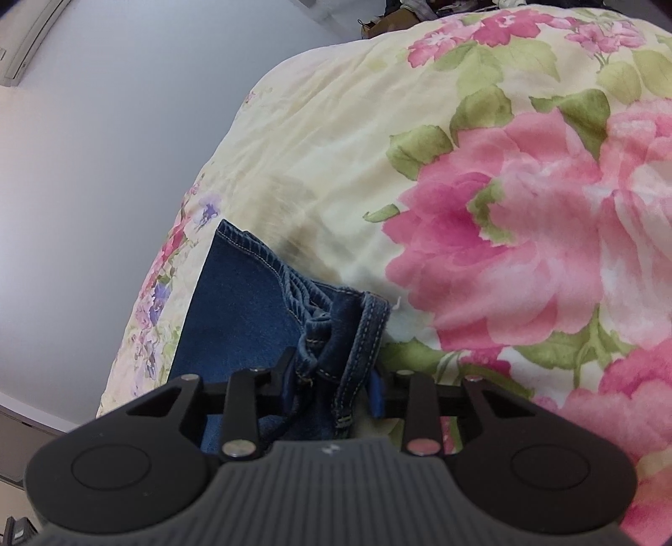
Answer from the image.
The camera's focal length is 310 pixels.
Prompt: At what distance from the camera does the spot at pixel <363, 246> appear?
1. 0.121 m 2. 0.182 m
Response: 2

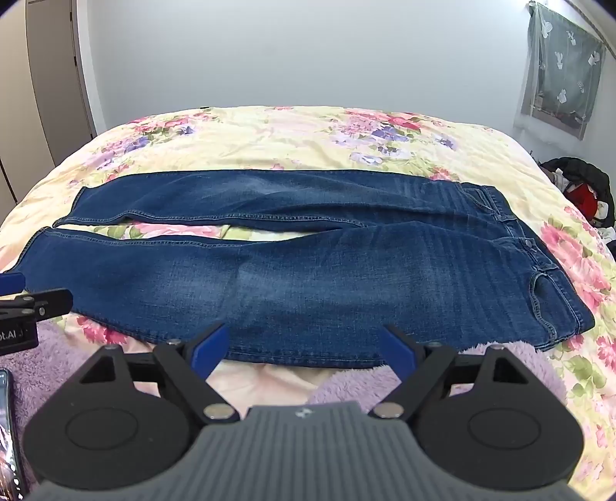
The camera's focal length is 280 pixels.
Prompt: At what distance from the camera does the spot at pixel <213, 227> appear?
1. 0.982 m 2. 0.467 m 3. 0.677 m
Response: 2

